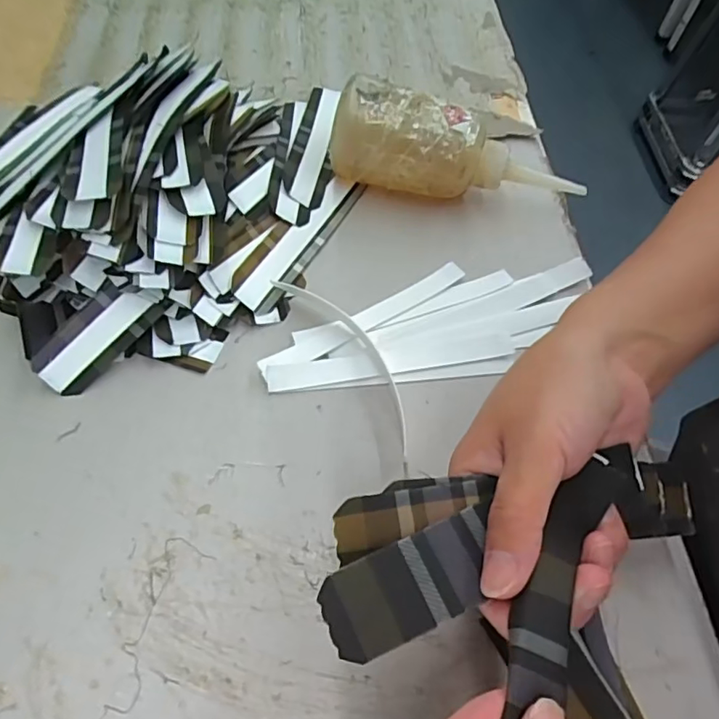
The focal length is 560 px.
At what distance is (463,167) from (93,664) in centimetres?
33.4

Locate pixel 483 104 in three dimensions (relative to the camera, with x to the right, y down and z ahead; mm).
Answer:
(98, -202, 442)

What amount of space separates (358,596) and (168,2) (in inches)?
21.61

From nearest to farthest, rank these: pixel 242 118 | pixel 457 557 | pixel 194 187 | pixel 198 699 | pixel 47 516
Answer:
pixel 457 557
pixel 198 699
pixel 47 516
pixel 194 187
pixel 242 118

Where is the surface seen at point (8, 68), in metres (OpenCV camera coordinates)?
(-0.292, -0.242, 0.462)

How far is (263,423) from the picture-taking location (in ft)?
0.995

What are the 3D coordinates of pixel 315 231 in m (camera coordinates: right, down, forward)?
(-0.029, -0.085, 0.369)

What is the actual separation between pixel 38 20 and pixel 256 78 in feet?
0.725

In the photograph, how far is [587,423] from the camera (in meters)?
0.208

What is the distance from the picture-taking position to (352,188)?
1.282 ft

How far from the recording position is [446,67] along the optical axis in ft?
1.547

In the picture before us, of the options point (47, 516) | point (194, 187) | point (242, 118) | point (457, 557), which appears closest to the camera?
point (457, 557)

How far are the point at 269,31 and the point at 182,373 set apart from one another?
0.345 metres

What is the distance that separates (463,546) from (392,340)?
143 mm

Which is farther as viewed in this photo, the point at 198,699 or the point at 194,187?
the point at 194,187

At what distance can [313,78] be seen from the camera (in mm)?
459

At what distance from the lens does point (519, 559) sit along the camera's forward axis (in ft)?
0.637

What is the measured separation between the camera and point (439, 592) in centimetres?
20.2

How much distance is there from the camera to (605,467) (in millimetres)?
226

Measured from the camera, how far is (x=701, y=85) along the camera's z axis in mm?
1434

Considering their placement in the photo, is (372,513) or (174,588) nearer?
(372,513)

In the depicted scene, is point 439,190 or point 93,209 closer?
point 93,209

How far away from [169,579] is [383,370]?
0.153 metres
